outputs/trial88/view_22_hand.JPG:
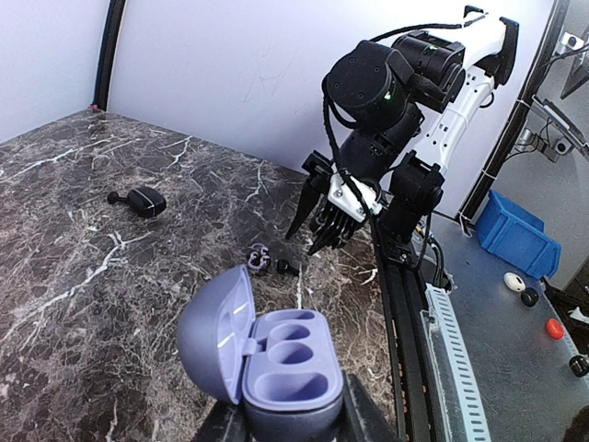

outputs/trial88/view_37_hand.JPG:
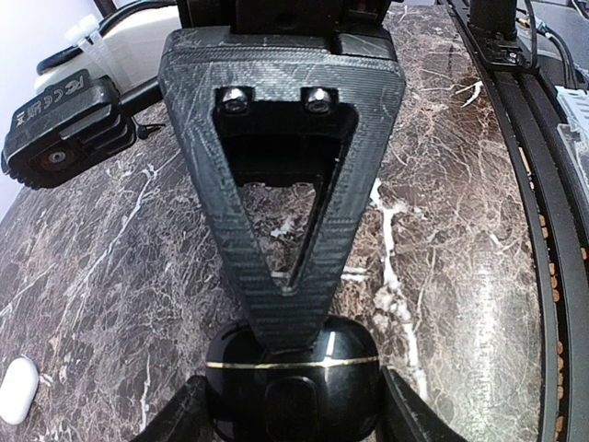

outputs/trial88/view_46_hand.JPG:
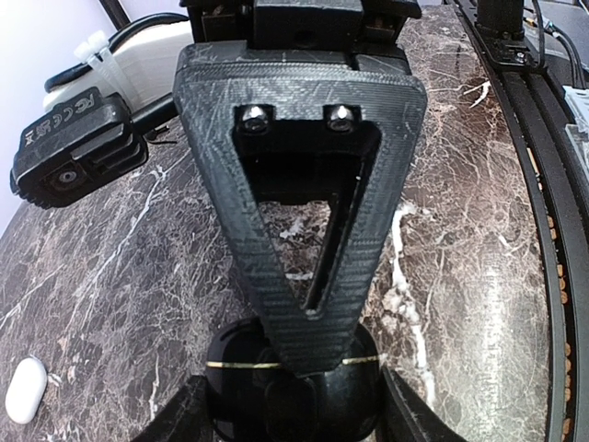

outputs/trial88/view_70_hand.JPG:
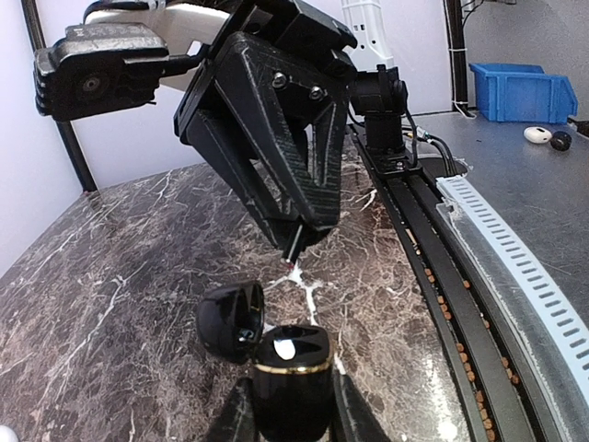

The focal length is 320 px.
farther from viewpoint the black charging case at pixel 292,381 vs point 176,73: point 176,73
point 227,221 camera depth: 43 cm
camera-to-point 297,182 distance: 11 cm
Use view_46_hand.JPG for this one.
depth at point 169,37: 9 cm
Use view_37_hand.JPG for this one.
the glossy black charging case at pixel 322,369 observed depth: 8 cm
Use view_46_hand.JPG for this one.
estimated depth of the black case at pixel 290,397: 8 cm
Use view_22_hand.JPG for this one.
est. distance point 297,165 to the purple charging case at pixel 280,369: 69 cm
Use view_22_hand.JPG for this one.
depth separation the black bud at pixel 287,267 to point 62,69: 14 cm
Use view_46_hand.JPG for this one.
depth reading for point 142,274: 24 cm
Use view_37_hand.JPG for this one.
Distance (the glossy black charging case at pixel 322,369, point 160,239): 21 cm
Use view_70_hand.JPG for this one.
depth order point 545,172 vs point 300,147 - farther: point 545,172
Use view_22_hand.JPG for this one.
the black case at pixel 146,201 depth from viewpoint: 38 cm
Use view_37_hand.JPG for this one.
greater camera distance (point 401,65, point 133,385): point 401,65
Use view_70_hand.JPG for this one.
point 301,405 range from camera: 7 cm
